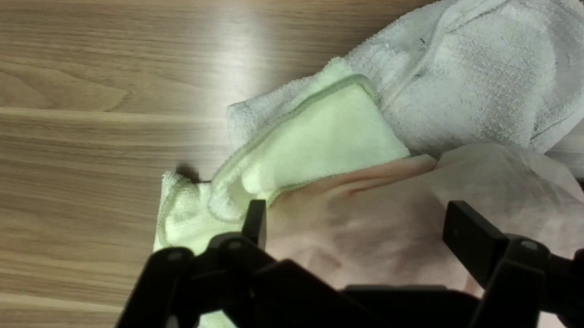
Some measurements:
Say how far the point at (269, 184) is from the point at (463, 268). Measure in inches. 4.0 inches.
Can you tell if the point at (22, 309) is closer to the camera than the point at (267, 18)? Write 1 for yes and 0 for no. 0
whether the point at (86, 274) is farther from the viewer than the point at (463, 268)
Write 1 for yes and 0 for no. 1
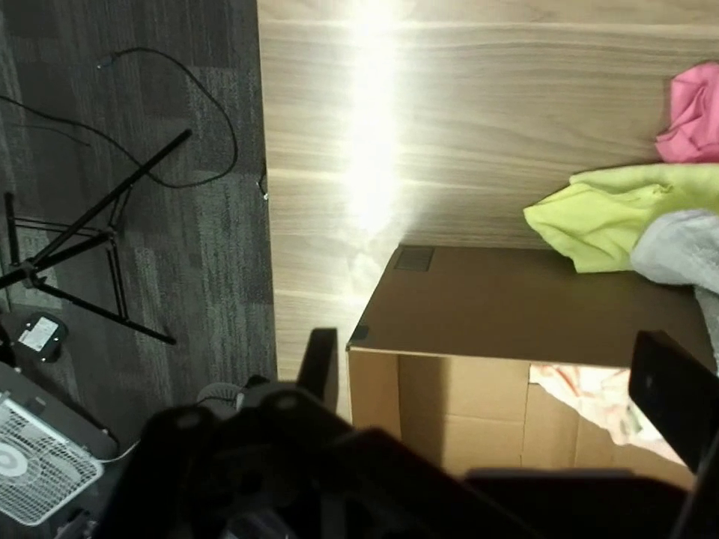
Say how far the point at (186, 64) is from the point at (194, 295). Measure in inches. 25.6 inches.
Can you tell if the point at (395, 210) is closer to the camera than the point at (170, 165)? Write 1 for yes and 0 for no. 1
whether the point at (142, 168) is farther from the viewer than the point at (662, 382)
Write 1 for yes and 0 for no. 1
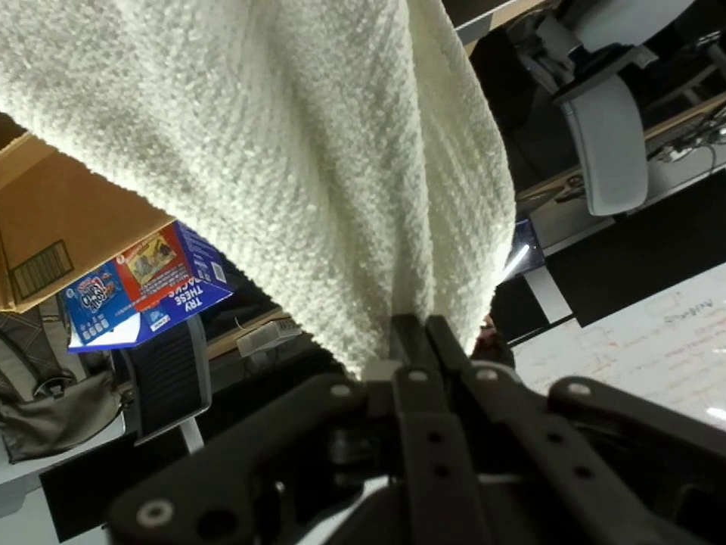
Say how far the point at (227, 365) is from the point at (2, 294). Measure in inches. 90.4 inches.
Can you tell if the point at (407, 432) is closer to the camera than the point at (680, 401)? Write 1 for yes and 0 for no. 1
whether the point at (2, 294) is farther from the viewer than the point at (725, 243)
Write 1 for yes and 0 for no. 0
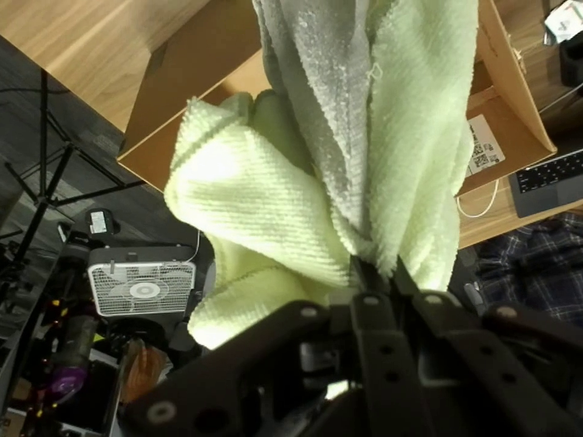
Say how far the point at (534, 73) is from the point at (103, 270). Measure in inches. 80.8 inches.
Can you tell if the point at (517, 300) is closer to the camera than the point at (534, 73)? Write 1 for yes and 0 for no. 0
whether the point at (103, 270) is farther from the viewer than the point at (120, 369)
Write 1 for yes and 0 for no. 0
